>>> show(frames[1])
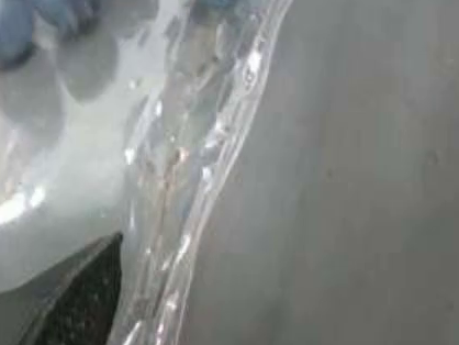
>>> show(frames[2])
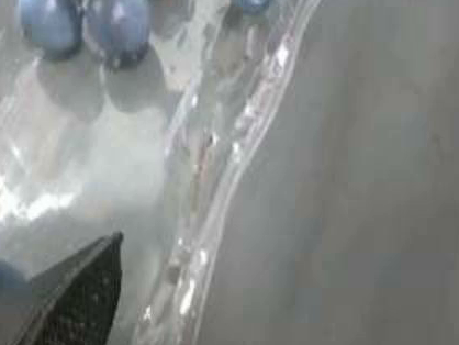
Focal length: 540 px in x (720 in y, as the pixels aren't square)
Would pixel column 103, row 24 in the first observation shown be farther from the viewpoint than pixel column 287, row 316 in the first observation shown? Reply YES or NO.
YES.
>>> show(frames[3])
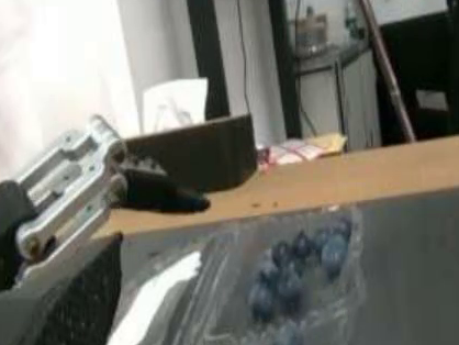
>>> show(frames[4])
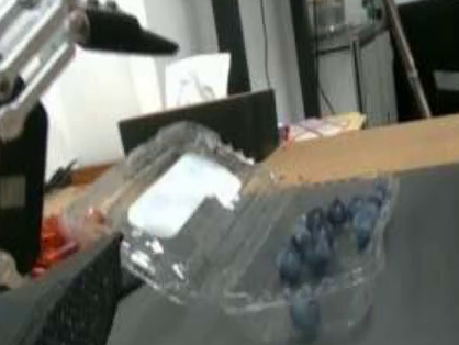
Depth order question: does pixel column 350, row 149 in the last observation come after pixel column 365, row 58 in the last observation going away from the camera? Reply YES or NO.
NO.
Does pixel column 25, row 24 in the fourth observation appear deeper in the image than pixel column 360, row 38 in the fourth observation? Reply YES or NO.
NO.
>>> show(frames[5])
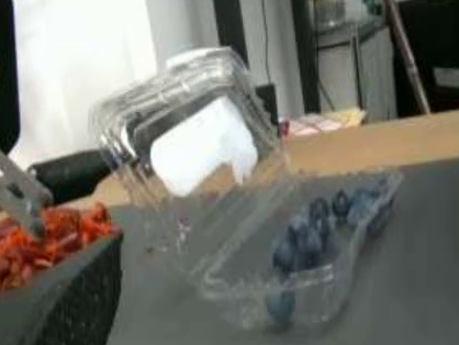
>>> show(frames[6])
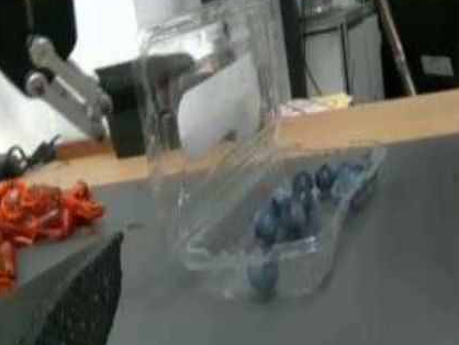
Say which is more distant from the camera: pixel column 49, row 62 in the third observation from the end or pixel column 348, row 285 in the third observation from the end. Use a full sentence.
Of the pair pixel column 49, row 62 in the third observation from the end and pixel column 348, row 285 in the third observation from the end, the one farther out is pixel column 348, row 285 in the third observation from the end.
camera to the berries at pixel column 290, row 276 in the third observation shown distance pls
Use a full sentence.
The berries at pixel column 290, row 276 in the third observation shown is at a depth of 409 mm.
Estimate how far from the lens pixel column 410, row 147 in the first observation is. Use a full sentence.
The camera is separated from pixel column 410, row 147 in the first observation by 160 mm.
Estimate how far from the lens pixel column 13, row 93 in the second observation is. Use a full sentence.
Measured from the camera, pixel column 13, row 93 in the second observation is 179 mm away.
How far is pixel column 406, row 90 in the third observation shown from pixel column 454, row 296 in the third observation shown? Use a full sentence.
The distance from pixel column 406, row 90 in the third observation shown to pixel column 454, row 296 in the third observation shown is 2459 mm.
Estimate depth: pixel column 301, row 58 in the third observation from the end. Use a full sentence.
The depth of pixel column 301, row 58 in the third observation from the end is 1512 mm.
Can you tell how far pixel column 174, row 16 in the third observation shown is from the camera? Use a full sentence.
Along the camera's viewing axis, pixel column 174, row 16 in the third observation shown is 1098 mm out.
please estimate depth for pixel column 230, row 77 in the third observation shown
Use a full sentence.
Pixel column 230, row 77 in the third observation shown has a depth from the camera of 1171 mm.
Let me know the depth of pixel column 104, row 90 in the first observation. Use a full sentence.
Pixel column 104, row 90 in the first observation sits 165 mm from the camera.
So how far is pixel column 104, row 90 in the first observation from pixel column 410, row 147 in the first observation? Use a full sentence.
The segment joining pixel column 104, row 90 in the first observation and pixel column 410, row 147 in the first observation has a length of 93 mm.
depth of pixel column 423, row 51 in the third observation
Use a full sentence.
Pixel column 423, row 51 in the third observation is at a depth of 2557 mm.
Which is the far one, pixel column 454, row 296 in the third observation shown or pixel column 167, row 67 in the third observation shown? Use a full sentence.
Checking pixel column 454, row 296 in the third observation shown against pixel column 167, row 67 in the third observation shown, the farther from the camera turns out to be pixel column 167, row 67 in the third observation shown.
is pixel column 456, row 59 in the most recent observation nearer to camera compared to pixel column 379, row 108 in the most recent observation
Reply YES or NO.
NO.
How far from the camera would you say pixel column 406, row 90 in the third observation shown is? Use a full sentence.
The camera is separated from pixel column 406, row 90 in the third observation shown by 2658 mm.
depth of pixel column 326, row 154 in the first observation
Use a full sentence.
The z-distance from the camera to pixel column 326, row 154 in the first observation is 157 mm.
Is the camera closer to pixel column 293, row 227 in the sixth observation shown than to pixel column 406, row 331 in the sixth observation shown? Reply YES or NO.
NO.
